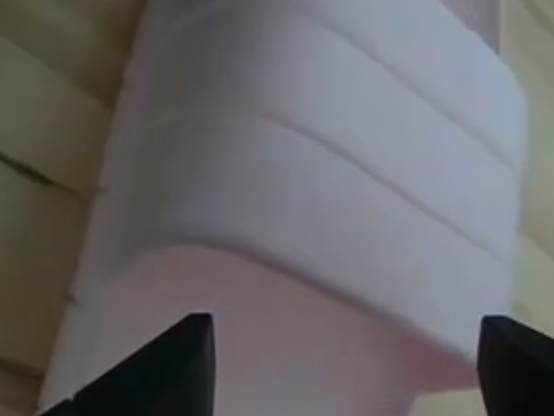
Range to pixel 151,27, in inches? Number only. 5.8
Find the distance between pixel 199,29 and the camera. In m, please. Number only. 0.126
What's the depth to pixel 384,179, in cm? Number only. 12.7
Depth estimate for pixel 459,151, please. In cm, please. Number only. 14.0
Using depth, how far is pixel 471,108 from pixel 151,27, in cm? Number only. 7.2
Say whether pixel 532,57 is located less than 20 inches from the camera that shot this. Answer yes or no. yes
